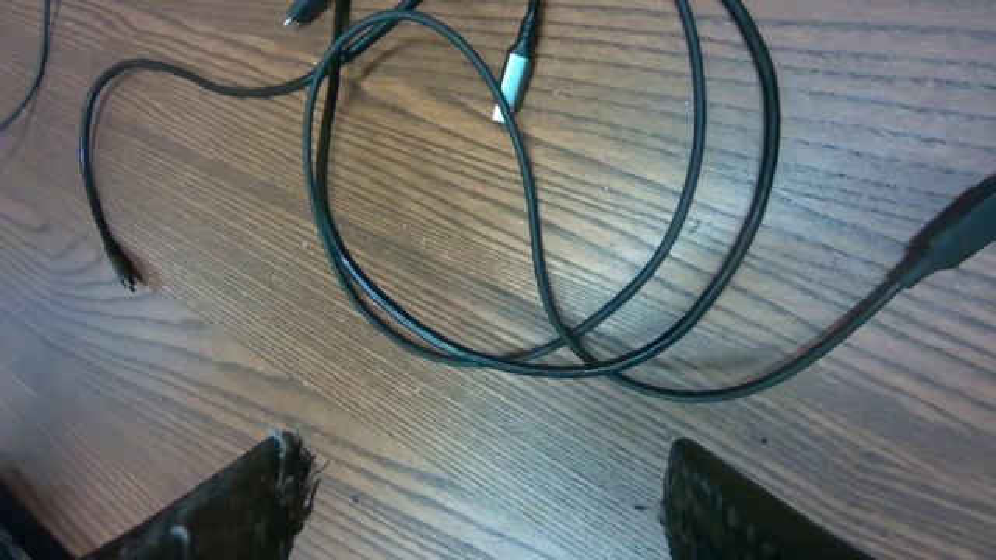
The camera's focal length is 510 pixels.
gripper tip distance to the plug @ (x=959, y=232) (centimetres): 16
